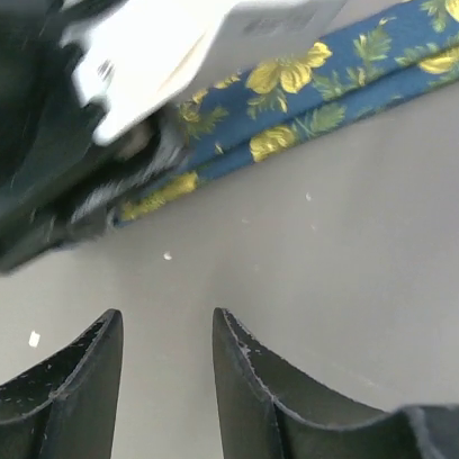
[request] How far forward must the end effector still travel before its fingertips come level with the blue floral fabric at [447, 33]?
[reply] 140 millimeters.
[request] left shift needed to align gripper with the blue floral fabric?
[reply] No.
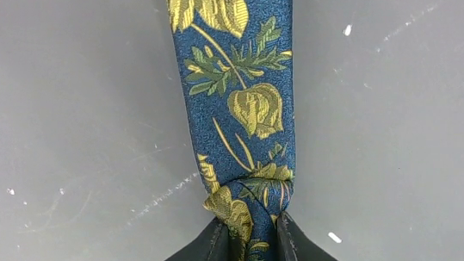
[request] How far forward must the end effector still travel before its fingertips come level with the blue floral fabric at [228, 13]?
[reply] 19 millimeters.
